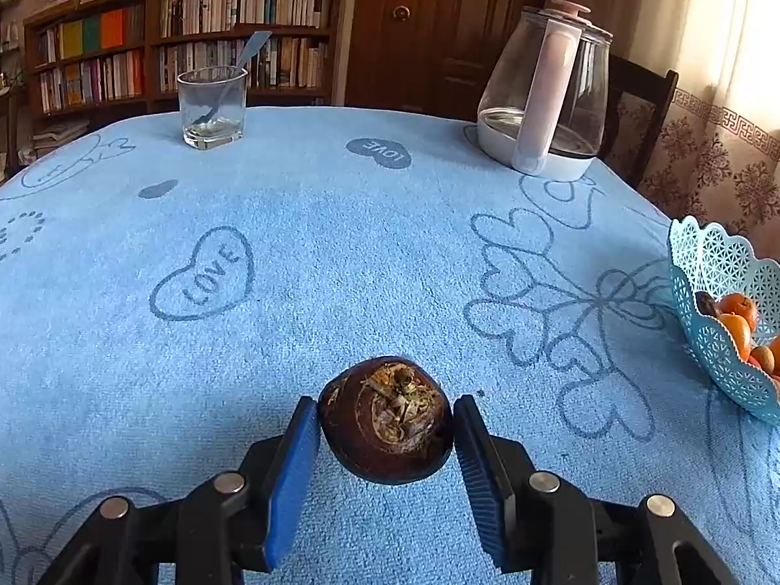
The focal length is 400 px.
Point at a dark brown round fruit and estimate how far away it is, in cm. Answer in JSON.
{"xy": [384, 416], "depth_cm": 10.9}
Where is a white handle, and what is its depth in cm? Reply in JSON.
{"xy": [558, 49], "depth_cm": 27.9}
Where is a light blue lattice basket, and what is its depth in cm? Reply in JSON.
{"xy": [717, 263], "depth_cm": 27.3}
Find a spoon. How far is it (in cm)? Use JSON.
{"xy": [258, 40], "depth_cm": 29.3}
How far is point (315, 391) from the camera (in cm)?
17.2
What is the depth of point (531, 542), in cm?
6.6
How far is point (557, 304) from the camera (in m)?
0.24
